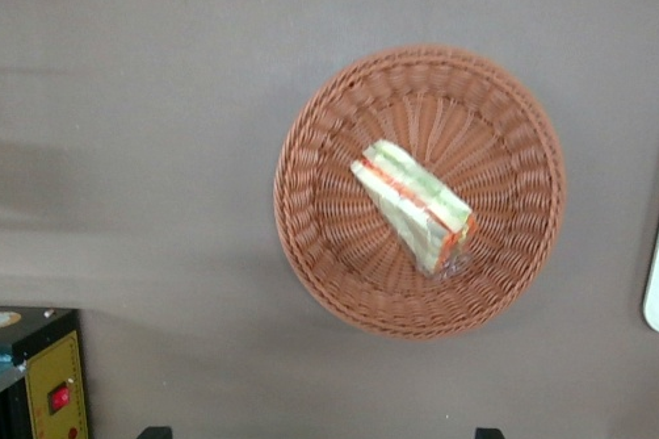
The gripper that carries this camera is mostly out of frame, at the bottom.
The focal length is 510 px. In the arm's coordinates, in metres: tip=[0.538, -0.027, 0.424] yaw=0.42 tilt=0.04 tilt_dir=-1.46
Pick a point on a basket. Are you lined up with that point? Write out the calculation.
Basket: at (338, 256)
Spot straight below the gripper: (357, 243)
Error right in the image ≈ -0.022 m
Error up in the image ≈ -0.015 m
Image right, in the arm's axes = (cos(yaw), sin(yaw)) = (cos(0.42), sin(0.42)) = (0.913, 0.408)
Image up, in the arm's axes = (-sin(yaw), cos(yaw)) = (-0.408, 0.913)
Move = error right · image right + error up · image up = -0.022 · (0.913, 0.408) + (-0.015) · (-0.408, 0.913) = (-0.014, -0.023) m
Goal = tip + move = (0.538, -0.027) + (-0.014, -0.023) = (0.524, -0.050) m
Distance to move = √((-0.014)² + (-0.023)²) = 0.027 m
Lined up (within 0.02 m)? 0.027 ≥ 0.02, so no
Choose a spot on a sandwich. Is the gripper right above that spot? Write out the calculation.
Sandwich: at (415, 207)
Spot straight below the gripper: (357, 243)
Error right in the image ≈ 0.056 m
Error up in the image ≈ 0.046 m
Image right, in the arm's axes = (cos(yaw), sin(yaw)) = (cos(0.42), sin(0.42)) = (0.913, 0.408)
Image up, in the arm's axes = (-sin(yaw), cos(yaw)) = (-0.408, 0.913)
Move = error right · image right + error up · image up = 0.056 · (0.913, 0.408) + 0.046 · (-0.408, 0.913) = (0.032, 0.065) m
Goal = tip + move = (0.538, -0.027) + (0.032, 0.065) = (0.570, 0.038) m
Distance to move = √(0.032² + 0.065²) = 0.072 m
Lined up (within 0.02 m)? 0.072 ≥ 0.02, so no
